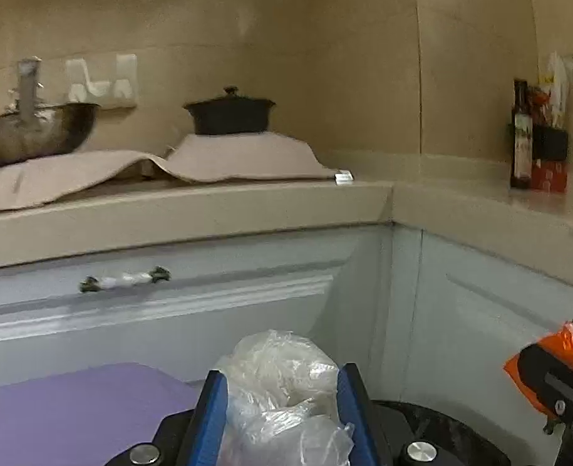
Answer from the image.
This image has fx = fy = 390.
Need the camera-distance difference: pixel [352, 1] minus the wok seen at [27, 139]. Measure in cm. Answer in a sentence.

Along the optical axis, pixel [352, 1] lies beyond the wok seen at [27, 139] by 28.6 centimeters.

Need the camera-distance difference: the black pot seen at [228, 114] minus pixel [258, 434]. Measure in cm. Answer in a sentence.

Along the optical axis, the black pot seen at [228, 114] lies beyond pixel [258, 434] by 62.3 centimeters.

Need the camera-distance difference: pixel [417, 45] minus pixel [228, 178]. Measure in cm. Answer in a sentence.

Along the optical axis, pixel [417, 45] lies beyond pixel [228, 178] by 12.7 centimeters.

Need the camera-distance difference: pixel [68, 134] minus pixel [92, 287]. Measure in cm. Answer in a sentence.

Along the optical axis, pixel [68, 134] lies beyond pixel [92, 287] by 17.2 centimeters.

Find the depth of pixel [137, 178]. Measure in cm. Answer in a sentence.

The distance between the camera and pixel [137, 178] comes out to 51.5 centimeters.

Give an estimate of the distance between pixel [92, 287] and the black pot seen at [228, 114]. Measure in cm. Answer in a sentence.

A string stretched from pixel [92, 287] to the black pot seen at [228, 114] would measure 44.2 centimeters.

